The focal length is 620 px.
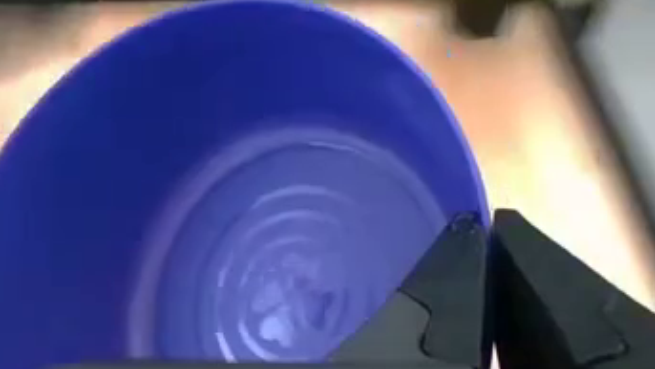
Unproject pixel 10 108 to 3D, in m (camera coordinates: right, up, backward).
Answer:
(-0.250, 0.063, -0.525)

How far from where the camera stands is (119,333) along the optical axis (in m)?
0.16

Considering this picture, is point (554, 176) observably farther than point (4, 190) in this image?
Yes

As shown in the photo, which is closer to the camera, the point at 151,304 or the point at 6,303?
the point at 6,303

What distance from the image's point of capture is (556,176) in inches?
19.30

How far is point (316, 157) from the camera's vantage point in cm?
15.9

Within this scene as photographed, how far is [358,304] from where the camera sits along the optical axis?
5.86 inches

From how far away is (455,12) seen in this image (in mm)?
547

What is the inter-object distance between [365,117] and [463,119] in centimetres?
39.8

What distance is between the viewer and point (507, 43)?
0.58m

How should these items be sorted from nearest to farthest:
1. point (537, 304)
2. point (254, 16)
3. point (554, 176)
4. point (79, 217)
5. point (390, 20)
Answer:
point (537, 304)
point (254, 16)
point (79, 217)
point (554, 176)
point (390, 20)

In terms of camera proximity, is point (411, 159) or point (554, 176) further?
point (554, 176)

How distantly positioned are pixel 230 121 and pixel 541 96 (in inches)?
17.61

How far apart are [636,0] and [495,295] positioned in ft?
7.47

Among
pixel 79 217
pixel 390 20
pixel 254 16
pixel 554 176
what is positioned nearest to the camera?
pixel 254 16

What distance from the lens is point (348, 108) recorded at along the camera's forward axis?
14.8 cm

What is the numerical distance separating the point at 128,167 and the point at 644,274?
1.315ft

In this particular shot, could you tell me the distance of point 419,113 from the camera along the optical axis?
12.6cm

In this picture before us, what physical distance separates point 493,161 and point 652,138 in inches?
54.44

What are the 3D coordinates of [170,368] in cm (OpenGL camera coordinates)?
(-0.9, -1.0, -3.7)

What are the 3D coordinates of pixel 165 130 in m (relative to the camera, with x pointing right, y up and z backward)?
(-0.040, 0.014, -0.160)

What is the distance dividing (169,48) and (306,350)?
0.256 feet

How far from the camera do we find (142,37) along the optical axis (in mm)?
144
